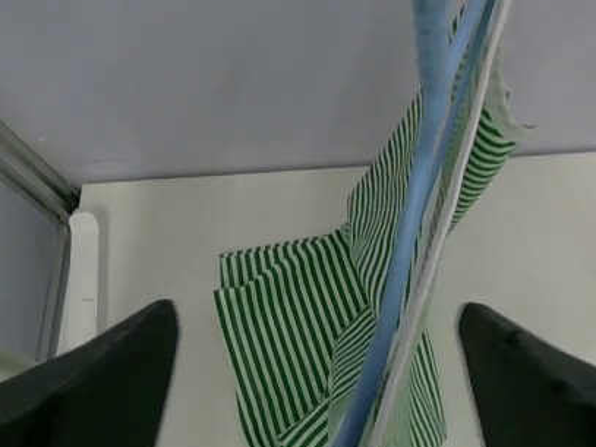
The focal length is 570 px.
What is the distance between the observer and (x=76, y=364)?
0.101 metres

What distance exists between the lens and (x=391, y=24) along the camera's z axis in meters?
0.412

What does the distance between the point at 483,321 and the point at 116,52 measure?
15.43 inches

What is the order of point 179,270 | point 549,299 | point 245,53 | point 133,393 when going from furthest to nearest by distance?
1. point 179,270
2. point 549,299
3. point 245,53
4. point 133,393

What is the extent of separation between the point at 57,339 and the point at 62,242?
4.08 inches

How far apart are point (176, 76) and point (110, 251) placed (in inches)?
8.40

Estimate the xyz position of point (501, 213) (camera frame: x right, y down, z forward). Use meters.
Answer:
(0.202, -0.010, 0.554)

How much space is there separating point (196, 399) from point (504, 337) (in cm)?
45.0

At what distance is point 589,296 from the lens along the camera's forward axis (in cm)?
51.0

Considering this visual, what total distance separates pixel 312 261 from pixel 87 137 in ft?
0.797

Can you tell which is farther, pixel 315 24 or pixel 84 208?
pixel 84 208

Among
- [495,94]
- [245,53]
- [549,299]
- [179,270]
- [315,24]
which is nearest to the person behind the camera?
[495,94]

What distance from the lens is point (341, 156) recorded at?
58.0 cm

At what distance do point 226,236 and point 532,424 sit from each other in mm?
500

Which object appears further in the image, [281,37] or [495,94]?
[281,37]

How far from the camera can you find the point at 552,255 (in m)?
0.530

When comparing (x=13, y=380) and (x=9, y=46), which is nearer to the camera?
(x=13, y=380)

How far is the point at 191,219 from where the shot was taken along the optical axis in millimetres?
595

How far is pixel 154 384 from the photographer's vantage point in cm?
12.7

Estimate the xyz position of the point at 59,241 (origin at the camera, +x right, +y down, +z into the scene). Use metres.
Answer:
(-0.255, 0.019, 0.625)

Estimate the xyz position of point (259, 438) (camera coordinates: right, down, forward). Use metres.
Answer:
(-0.032, 0.185, 0.486)

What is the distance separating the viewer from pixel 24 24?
41.6 centimetres

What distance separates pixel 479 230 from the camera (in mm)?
550
